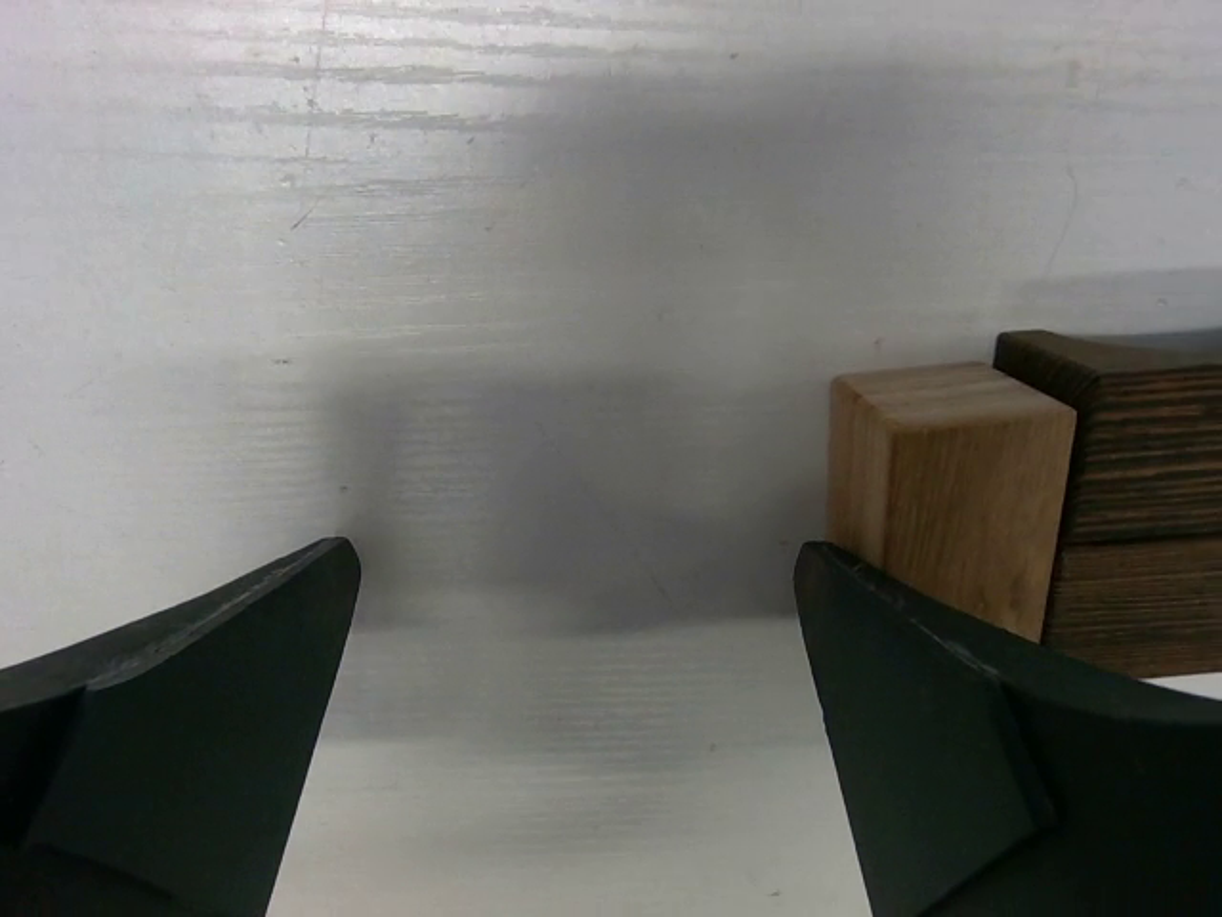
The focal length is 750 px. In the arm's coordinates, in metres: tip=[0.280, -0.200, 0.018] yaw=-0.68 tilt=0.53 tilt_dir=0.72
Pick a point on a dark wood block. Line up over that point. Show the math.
Dark wood block: at (1142, 396)
Spot straight below the gripper: (574, 547)
Offset right in the image ≈ 0.087 m
Offset up in the image ≈ 0.039 m
Image right, in the arm's axes = (cos(yaw), sin(yaw)) = (cos(-0.68), sin(-0.68)) = (0.778, -0.629)
Image up, in the arm's axes = (-sin(yaw), cos(yaw)) = (0.629, 0.778)
Move = offset right * image right + offset up * image up = 0.087 * (0.778, -0.629) + 0.039 * (0.629, 0.778) = (0.092, -0.024) m
Target = tip + move = (0.280, -0.200) + (0.092, -0.024) = (0.372, -0.224) m
Length of the move = sqrt(0.092^2 + (-0.024)^2) = 0.095 m
Lined up before the move (within 0.02 m)? 0.095 >= 0.02, so no
